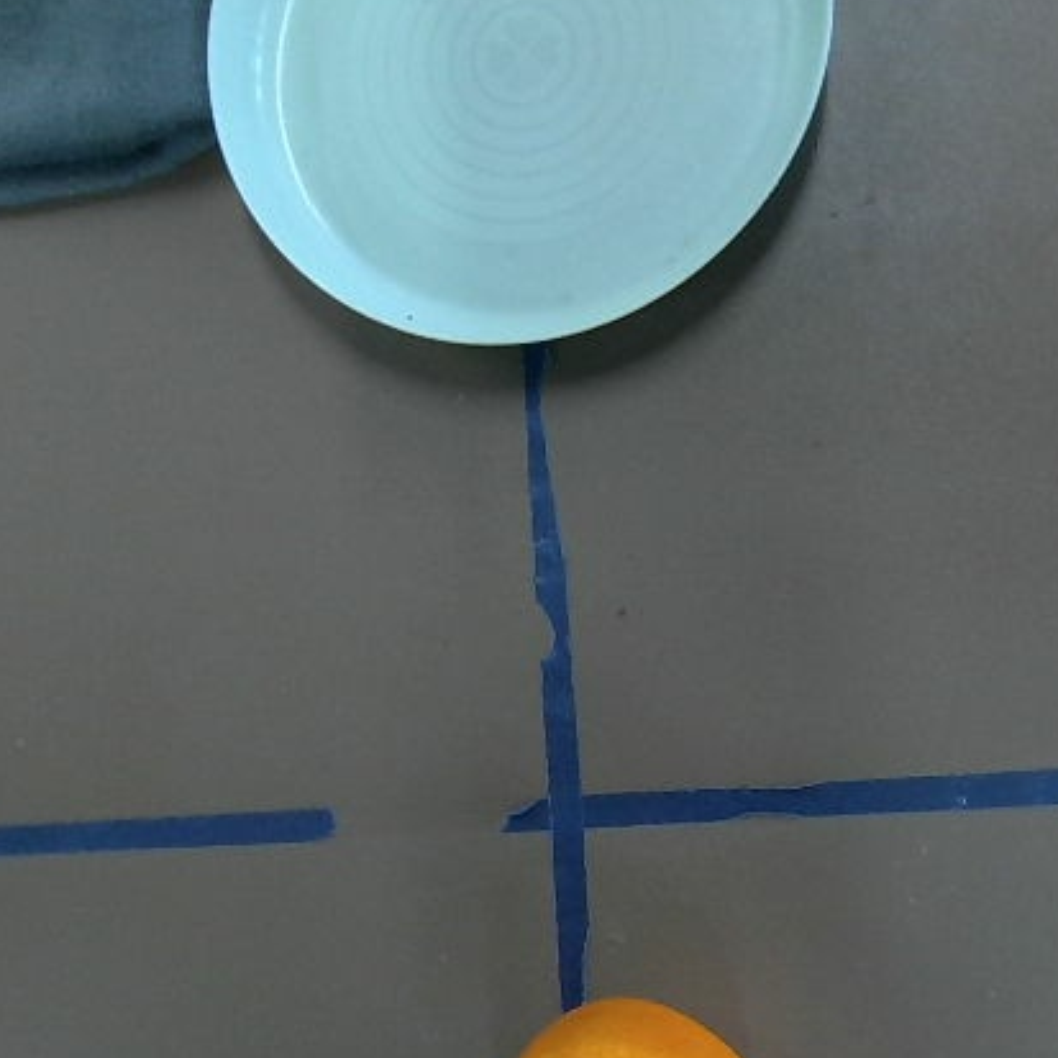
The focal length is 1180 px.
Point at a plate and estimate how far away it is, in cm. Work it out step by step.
Pixel: (493, 160)
Opposite edges: (226, 161), (790, 161)
Apparent size = 790 - 226 = 564 px
Real size ≈ 17.1 cm
Distance from the camera = focal length × real size / apparent size = 1180 × 17.1 / 564 = 35.8 cm
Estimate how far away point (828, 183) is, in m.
0.346
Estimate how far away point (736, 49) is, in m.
0.348
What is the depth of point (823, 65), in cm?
33.5
